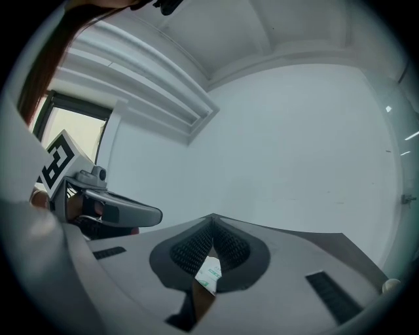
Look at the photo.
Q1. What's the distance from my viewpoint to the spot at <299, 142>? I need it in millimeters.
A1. The spot at <299, 142> sits about 646mm away.

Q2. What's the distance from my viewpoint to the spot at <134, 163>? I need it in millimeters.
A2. The spot at <134, 163> sits about 893mm away.

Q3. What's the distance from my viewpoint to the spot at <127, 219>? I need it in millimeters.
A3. The spot at <127, 219> sits about 85mm away.

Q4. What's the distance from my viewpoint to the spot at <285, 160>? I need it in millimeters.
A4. The spot at <285, 160> sits about 708mm away.

